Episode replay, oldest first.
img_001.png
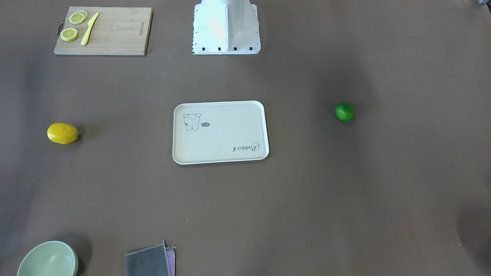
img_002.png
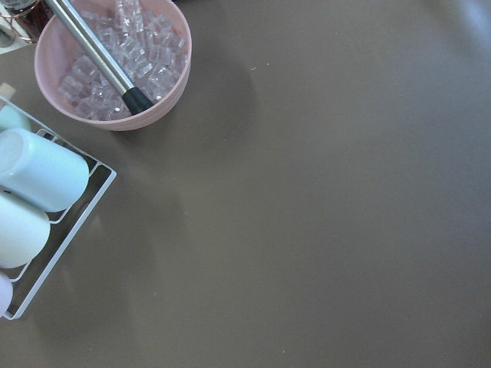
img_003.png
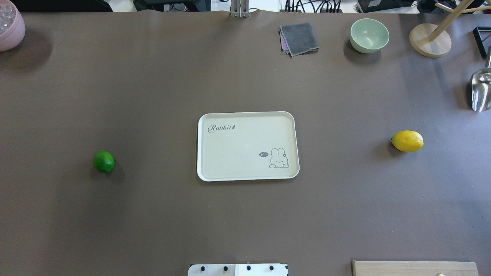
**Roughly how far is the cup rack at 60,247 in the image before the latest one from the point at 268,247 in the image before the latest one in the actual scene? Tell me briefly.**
Best guess: 279 millimeters.

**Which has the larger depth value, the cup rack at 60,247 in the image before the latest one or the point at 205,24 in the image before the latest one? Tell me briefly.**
I think the point at 205,24 in the image before the latest one.

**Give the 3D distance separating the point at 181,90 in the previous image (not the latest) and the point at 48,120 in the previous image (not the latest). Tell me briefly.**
My estimate is 218 millimeters.

